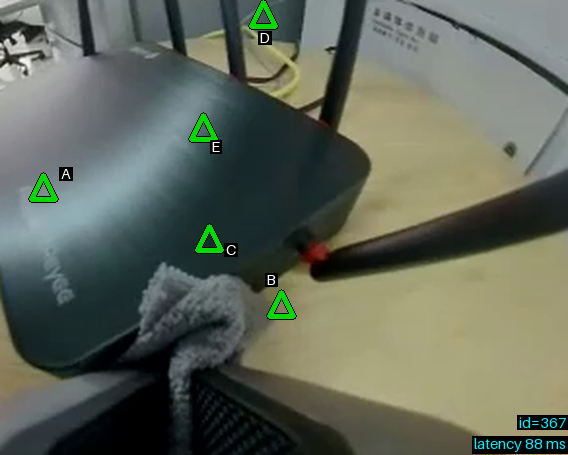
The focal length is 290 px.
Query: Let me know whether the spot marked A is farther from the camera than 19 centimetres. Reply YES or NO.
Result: NO
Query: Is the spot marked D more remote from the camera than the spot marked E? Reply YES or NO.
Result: YES
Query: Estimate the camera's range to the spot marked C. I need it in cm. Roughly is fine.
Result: 10 centimetres
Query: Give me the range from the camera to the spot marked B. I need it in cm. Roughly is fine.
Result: 14 centimetres
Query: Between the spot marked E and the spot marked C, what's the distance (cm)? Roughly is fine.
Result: 7 centimetres
